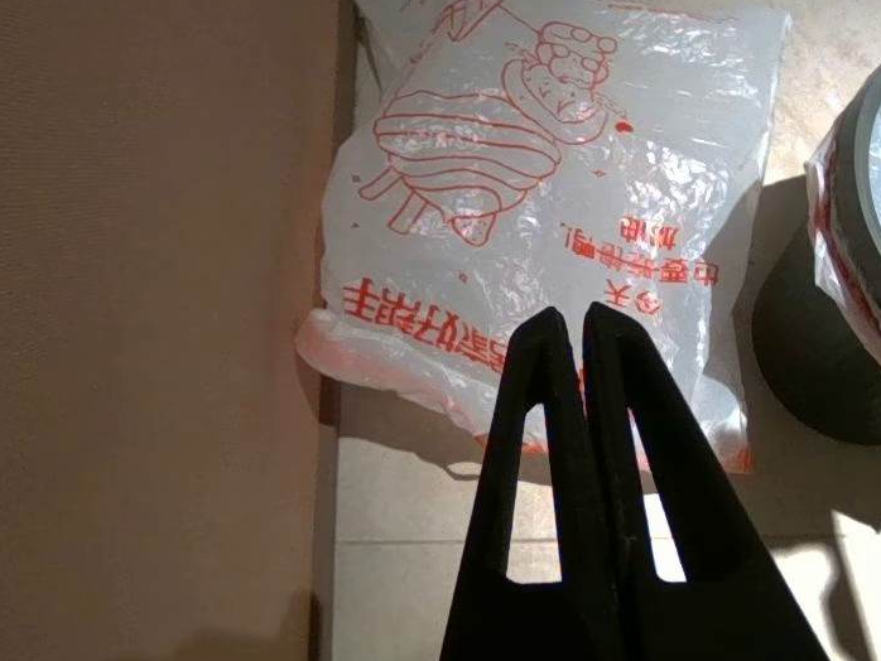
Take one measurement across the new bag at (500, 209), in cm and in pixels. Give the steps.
True size ≈ 36.8 cm
Edges: (327, 189), (747, 238)
Size in pixels = √((747 - 327)² + (238 - 189)²) = 423 px
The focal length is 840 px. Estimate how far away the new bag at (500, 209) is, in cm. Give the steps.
Depth = focal length × true size / size in pixels = 840 × 36.8 / 423 = 73.1 cm
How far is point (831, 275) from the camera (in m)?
0.519
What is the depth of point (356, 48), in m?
0.859
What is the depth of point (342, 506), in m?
0.752
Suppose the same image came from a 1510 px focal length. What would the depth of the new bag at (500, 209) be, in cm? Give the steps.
Depth = focal length × true size / size in pixels = 1510 × 36.8 / 423 = 131.4 cm
